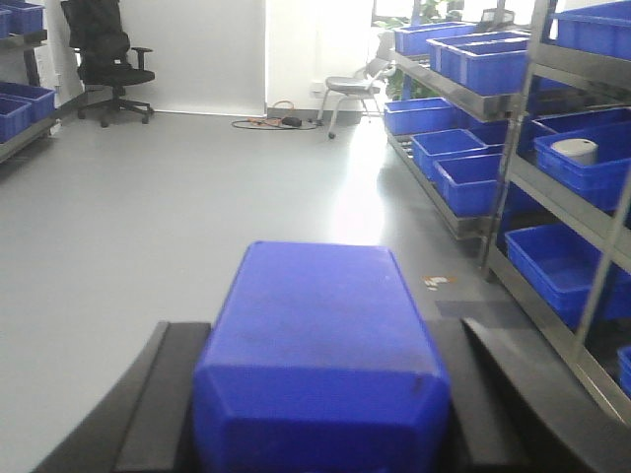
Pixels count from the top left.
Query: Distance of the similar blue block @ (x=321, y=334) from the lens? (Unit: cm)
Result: Approx. 8.3 centimetres.
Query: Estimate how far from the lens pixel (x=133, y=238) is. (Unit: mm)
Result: Approx. 2226 millimetres.
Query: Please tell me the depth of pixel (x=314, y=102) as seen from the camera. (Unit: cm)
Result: Approx. 419.9 centimetres.
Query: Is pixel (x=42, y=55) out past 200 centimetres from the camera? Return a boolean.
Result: True
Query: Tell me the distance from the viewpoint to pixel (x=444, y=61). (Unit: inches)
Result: Approx. 90.4 inches.
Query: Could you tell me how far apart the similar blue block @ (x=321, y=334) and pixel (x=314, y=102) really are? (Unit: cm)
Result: Approx. 424.2 centimetres.
